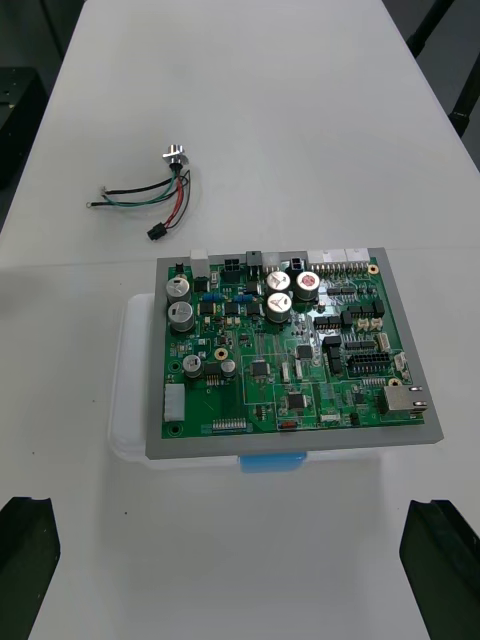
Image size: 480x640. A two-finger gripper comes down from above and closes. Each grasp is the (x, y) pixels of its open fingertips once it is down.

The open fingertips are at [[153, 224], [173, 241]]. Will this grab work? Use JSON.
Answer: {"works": true}

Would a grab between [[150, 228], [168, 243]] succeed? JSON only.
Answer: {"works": true}

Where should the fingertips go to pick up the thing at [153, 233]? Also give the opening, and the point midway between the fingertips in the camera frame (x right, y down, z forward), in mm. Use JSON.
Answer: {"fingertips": [[145, 226], [173, 245]], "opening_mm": 54, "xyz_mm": [-102, -116, 533]}

